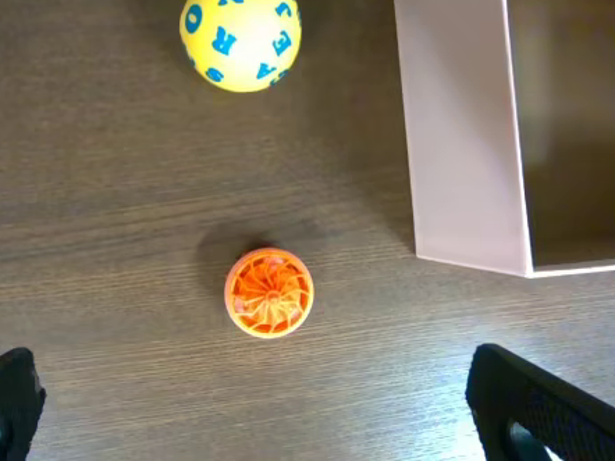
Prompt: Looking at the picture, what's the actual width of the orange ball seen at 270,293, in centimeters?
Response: Somewhere near 5.2 cm.

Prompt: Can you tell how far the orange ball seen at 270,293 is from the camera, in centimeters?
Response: Looks like 25.7 cm.

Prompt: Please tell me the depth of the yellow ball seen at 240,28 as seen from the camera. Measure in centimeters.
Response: Estimated at 22.5 cm.

